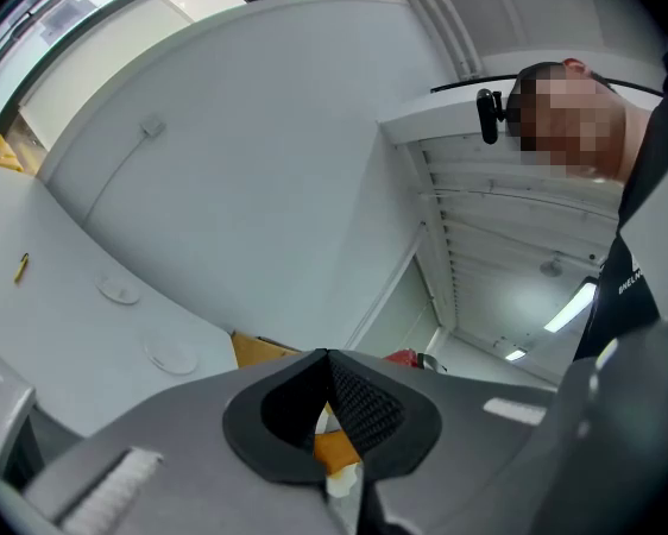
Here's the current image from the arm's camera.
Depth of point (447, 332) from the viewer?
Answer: 443cm
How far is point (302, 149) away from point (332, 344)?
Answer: 143cm
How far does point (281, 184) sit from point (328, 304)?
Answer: 86cm
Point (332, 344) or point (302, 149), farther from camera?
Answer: point (332, 344)
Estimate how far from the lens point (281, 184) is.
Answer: 85cm
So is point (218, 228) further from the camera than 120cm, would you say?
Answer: no
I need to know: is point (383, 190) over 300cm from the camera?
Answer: no
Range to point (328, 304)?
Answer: 129cm
